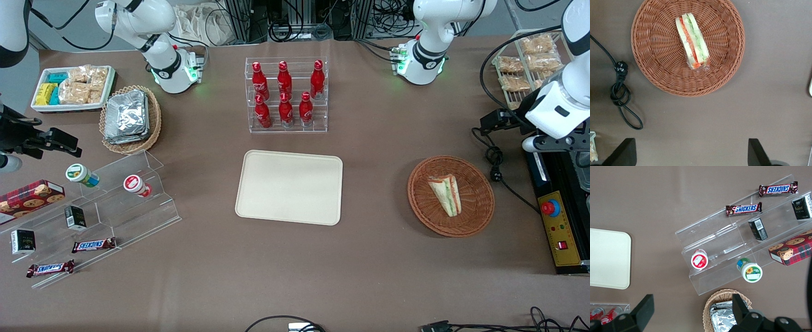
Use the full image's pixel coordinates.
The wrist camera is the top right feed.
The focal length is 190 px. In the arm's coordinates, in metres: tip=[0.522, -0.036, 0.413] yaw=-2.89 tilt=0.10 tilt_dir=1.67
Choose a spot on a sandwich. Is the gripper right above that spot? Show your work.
Sandwich: pixel (692, 41)
Where the gripper would land: (704, 64)
Error right in the picture ≈ -0.026 m
Error up in the picture ≈ 0.064 m
Picture right, in the arm's axes = (cos(yaw), sin(yaw)) = (cos(-2.89), sin(-2.89)) = (-0.969, -0.249)
Picture up, in the arm's axes = (-sin(yaw), cos(yaw)) = (0.249, -0.969)
Move = error right · picture right + error up · picture up = -0.026 · (-0.969, -0.249) + 0.064 · (0.249, -0.969) = (0.041, -0.056) m
New position = tip + move = (0.522, -0.036) + (0.041, -0.056) = (0.563, -0.092) m
Distance to move = √(0.041² + (-0.056)²) = 0.069 m
Lined up (within 0.02 m)? 0.069 ≥ 0.02, so no
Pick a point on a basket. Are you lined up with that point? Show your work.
Basket: pixel (654, 65)
Where the gripper would land: (704, 64)
Error right in the picture ≈ -0.141 m
Error up in the picture ≈ -0.006 m
Picture right, in the arm's axes = (cos(yaw), sin(yaw)) = (cos(-2.89), sin(-2.89)) = (-0.969, -0.249)
Picture up, in the arm's axes = (-sin(yaw), cos(yaw)) = (0.249, -0.969)
Move = error right · picture right + error up · picture up = -0.141 · (-0.969, -0.249) + (-0.006) · (0.249, -0.969) = (0.135, 0.041) m
New position = tip + move = (0.522, -0.036) + (0.135, 0.041) = (0.657, 0.005) m
Distance to move = √(0.135² + 0.041²) = 0.141 m
Lined up (within 0.02 m)? 0.141 ≥ 0.02, so no
